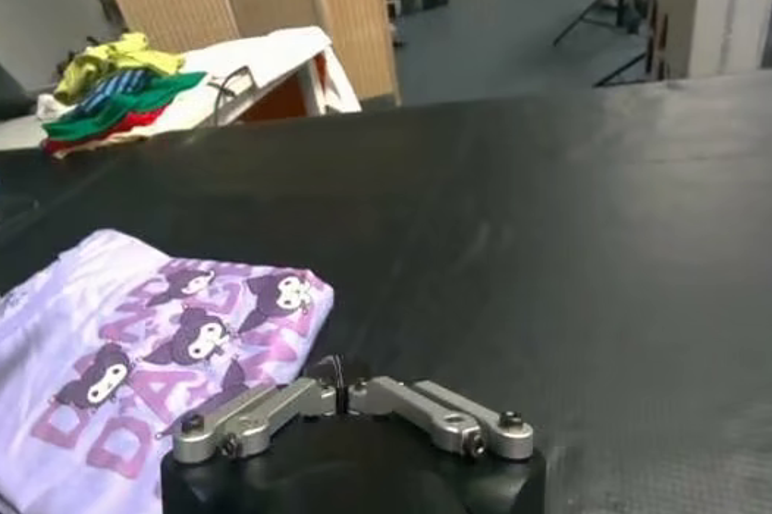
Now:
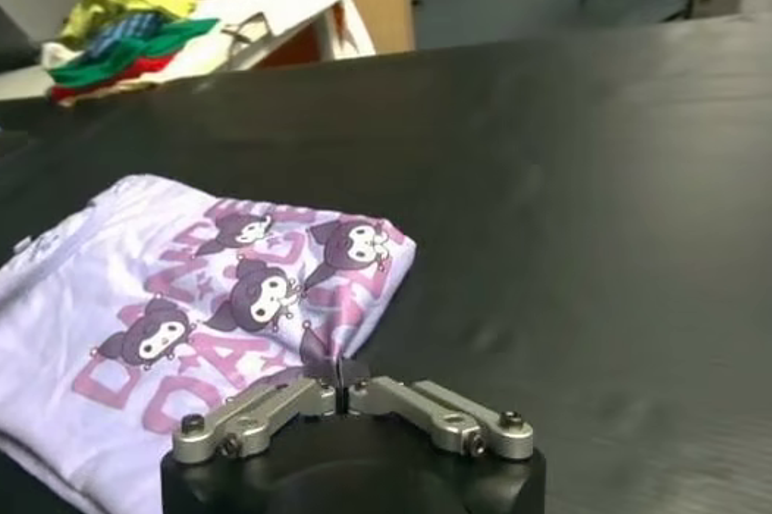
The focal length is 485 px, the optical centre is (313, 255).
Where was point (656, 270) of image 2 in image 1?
[595, 328]
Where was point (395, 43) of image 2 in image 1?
[378, 87]
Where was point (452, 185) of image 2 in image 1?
[417, 243]
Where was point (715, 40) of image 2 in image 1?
[653, 104]
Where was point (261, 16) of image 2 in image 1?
[246, 70]
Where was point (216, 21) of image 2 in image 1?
[203, 74]
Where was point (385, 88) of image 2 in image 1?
[359, 146]
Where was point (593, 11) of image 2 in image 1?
[567, 53]
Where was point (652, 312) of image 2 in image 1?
[589, 367]
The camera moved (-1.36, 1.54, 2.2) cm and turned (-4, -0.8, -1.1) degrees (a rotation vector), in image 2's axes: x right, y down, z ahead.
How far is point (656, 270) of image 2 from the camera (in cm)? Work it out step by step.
In image 1: (595, 328)
Lens distortion: small
With the camera's turn undone = (595, 328) rotated by (4, 0.8, 1.1) degrees = (601, 300)
Disparity in x = 601 − 656 = -55 px
Pixels from centre = 601 − 313 = 288 px
Depth = (focal length × move right − pixels from centre × move ahead) ÷ disparity = (485 × (-1.36) − 288 × 2.2) ÷ (-55) = (-659.6 − 633.6) ÷ (-55) = -1293.2 ÷ (-55) = 23.5 cm
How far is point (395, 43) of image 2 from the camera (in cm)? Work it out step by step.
In image 1: (378, 87)
Lens distortion: small
With the camera's turn undone = (378, 87) rotated by (4, 0.8, 1.1) degrees = (390, 49)
Disparity in y = 49 − 43 = 6 px, too small to triangulate
Depth by eye ≈ 260.9 cm
